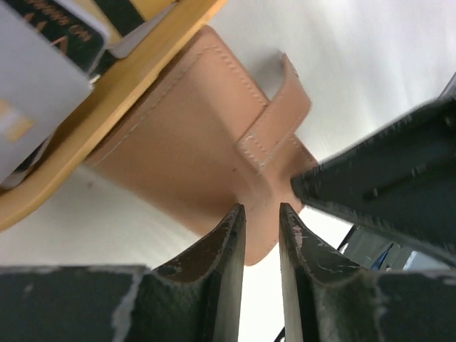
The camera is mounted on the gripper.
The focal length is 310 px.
Quick one: lateral offset from the jaws to the card holder located at column 204, row 151 in centimetres? Number only. Positive means left. 2.4
What's the along-axis gap between the gripper tips and the card holder located at column 204, row 151 in centimetres? Number only. 1.0
